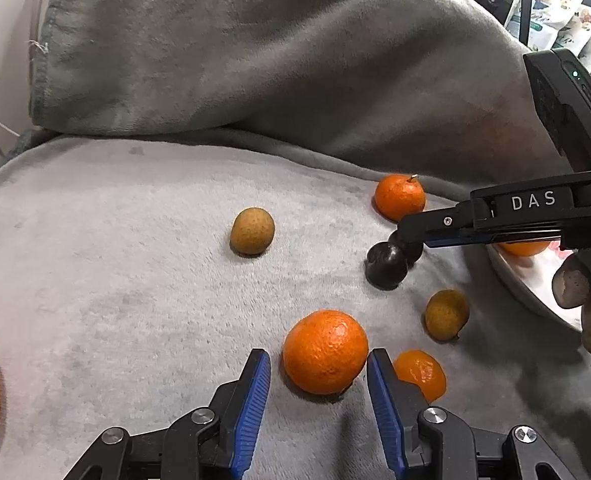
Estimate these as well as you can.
- What's the distance from my viewpoint to point (331,172)?
- 27.3 centimetres
- What's the distance from my viewpoint to the grey blanket located at (124,245)?
- 15.9 centimetres
- What's the distance from my viewpoint to the mandarin located at (325,350)?
- 11.1 centimetres
- What's the distance from my viewpoint to point (527,257)?
- 25.4 centimetres
- What's the distance from my viewpoint to point (152,243)?
- 16.5 centimetres
